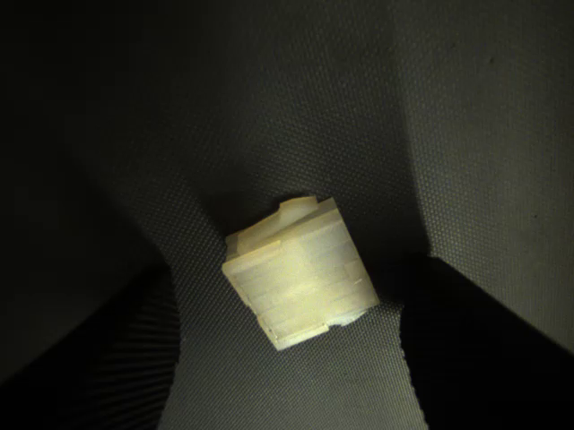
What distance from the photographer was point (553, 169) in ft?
0.369

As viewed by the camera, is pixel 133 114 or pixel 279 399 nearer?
pixel 133 114

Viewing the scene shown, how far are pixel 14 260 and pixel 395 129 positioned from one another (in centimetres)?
8.2

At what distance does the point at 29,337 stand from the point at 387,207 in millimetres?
86

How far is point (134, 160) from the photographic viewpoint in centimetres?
10.6

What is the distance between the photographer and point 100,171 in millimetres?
106

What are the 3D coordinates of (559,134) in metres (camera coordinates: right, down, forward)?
(0.054, -0.016, 0.109)

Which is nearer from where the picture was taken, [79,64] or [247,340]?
[79,64]

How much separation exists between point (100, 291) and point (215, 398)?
0.136 feet

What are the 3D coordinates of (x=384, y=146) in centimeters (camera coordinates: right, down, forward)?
(1.9, -1.3, 10.7)

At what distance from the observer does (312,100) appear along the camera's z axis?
10.2 cm

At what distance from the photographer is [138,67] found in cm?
9.7

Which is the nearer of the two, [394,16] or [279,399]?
[394,16]

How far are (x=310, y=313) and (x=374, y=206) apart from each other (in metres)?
0.027

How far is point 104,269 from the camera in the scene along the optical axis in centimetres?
11.7

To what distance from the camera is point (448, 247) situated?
12.0 centimetres

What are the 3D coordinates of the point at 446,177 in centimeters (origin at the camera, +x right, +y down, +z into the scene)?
(3.2, -0.8, 11.2)

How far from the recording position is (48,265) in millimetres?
116

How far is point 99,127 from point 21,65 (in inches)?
0.64

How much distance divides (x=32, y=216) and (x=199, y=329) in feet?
0.144

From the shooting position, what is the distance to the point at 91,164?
4.15 inches
